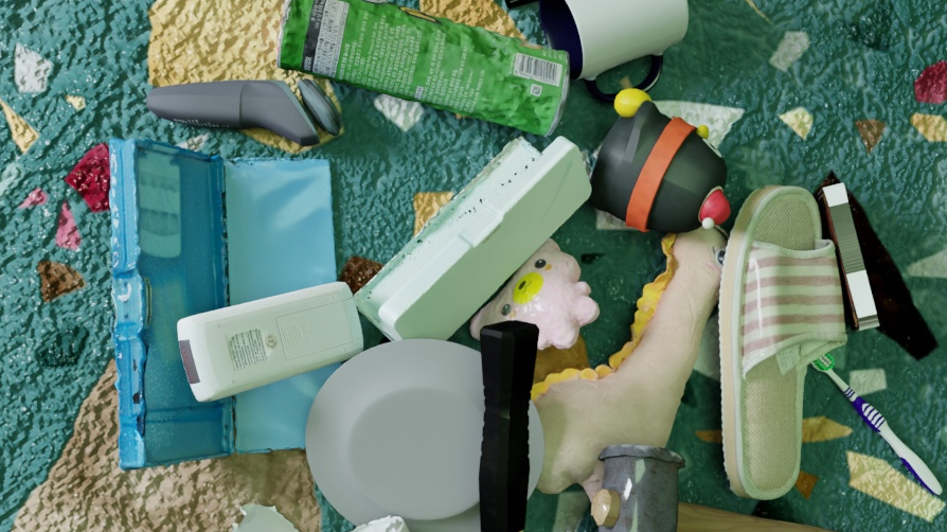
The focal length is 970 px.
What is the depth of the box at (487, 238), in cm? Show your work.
Endpoints: (382, 333), (574, 143)
Real size ≈ 21.1 cm
Apparent size = √((574 − 382)² + (333 − 143)²) = 270 px
Depth = focal length × real size / apparent size = 970 × 21.1 / 270 = 75.8 cm
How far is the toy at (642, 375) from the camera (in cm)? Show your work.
Endpoints: (720, 276), (538, 485)
Real size ≈ 22.3 cm
Apparent size = √((720 − 538)² + (485 − 276)²) = 277 px
Depth = focal length × real size / apparent size = 970 × 22.3 / 277 = 78.1 cm
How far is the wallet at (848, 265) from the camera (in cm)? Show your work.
Endpoints: (831, 183), (866, 329)
Real size ≈ 12.8 cm
Apparent size = √((866 − 831)² + (329 − 183)²) = 150 px
Depth = focal length × real size / apparent size = 970 × 12.8 / 150 = 82.8 cm
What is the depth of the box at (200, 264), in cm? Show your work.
Endpoints: (160, 142), (160, 465)
Real size ≈ 24.1 cm
Apparent size = 465 − 142 = 323 px
Depth = focal length × real size / apparent size = 970 × 24.1 / 323 = 72.4 cm
